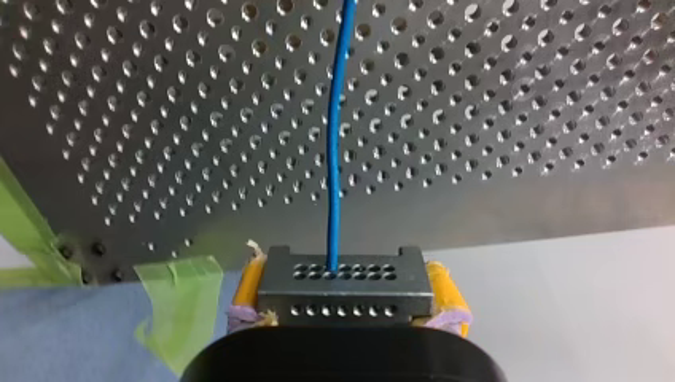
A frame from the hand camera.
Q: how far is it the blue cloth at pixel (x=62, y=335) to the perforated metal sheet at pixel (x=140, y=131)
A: ~30.3 cm
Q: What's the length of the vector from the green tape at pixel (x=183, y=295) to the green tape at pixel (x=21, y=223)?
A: 13.5 cm or so.
